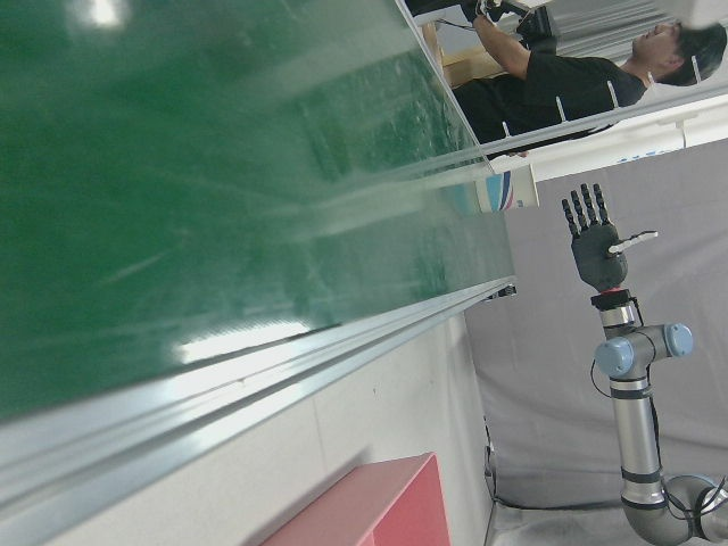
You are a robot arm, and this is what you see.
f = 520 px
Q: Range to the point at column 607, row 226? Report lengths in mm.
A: approx. 1251 millimeters
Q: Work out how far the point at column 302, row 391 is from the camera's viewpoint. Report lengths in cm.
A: approx. 15.9 centimeters
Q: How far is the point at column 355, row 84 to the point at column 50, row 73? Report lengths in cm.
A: approx. 19.5 centimeters
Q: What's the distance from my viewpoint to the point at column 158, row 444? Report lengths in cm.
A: approx. 10.4 centimeters
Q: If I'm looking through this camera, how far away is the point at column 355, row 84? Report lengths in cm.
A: approx. 27.4 centimeters
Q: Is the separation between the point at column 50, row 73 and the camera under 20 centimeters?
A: yes
